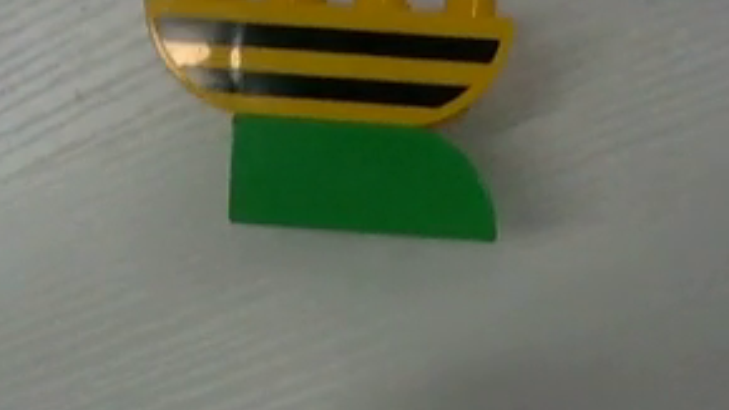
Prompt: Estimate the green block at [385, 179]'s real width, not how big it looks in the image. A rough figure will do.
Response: 2 cm

